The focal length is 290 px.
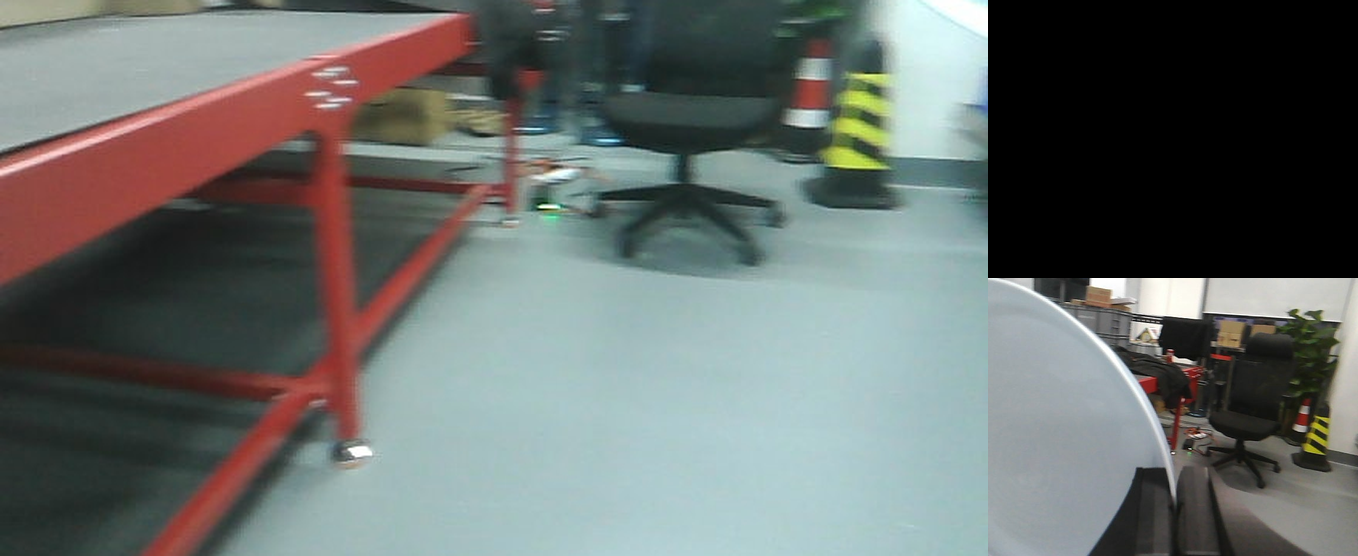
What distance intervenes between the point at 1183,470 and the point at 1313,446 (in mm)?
2867

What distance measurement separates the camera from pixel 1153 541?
0.261 feet

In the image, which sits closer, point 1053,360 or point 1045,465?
point 1053,360

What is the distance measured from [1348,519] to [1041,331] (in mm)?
2297

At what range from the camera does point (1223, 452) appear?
2.834 m

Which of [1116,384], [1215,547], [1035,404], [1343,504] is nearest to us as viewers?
[1215,547]

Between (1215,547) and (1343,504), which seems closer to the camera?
(1215,547)

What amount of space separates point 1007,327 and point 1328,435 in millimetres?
2908

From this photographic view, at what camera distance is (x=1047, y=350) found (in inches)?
5.23

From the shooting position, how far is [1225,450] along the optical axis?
8.667 ft

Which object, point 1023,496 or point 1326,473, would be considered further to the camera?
point 1326,473

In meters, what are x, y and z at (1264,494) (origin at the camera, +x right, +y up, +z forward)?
(0.662, -0.555, 2.190)

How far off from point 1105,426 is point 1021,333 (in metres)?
0.057

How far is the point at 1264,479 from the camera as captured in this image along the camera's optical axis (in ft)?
7.898

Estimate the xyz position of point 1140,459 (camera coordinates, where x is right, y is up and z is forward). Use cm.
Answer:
(-1.4, -1.9, 13.5)

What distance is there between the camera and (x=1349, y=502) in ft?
7.184

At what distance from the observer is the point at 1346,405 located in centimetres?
273.8

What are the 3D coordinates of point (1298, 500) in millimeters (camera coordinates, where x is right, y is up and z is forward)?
(889, -589, 2148)

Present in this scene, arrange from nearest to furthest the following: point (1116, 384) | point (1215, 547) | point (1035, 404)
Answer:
point (1215, 547)
point (1116, 384)
point (1035, 404)

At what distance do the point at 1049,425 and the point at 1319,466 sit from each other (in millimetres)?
2907

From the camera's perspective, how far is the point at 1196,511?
94mm

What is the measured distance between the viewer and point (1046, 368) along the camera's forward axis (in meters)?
0.137

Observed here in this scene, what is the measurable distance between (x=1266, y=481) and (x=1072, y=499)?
7.885ft
